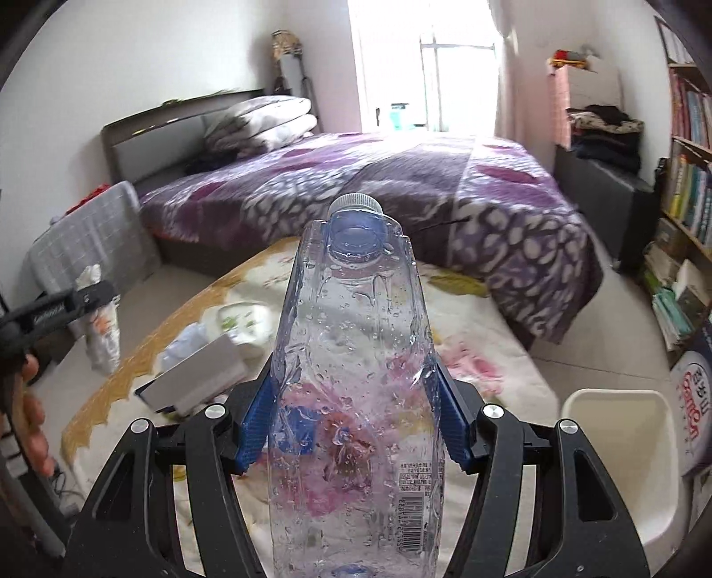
Q: How far away from the viewer does the spot at pixel (555,142) sit? (Unit: cm) Round it. Tell me briefly.
A: The spot at pixel (555,142) appears at a camera distance of 152 cm.
Q: In this image, is the spot at pixel (255,509) over 9 cm away from the camera?
A: Yes
Q: Need depth of the spot at pixel (213,94) from the camera. (Unit: cm) Round it. Tell me briefly.
A: From where the picture was taken, the spot at pixel (213,94) is about 149 cm away.
Q: The spot at pixel (308,66) is how far from the camera? (Unit: cm) Round it. Tell me briefly.
A: The estimated depth of the spot at pixel (308,66) from the camera is 206 cm.
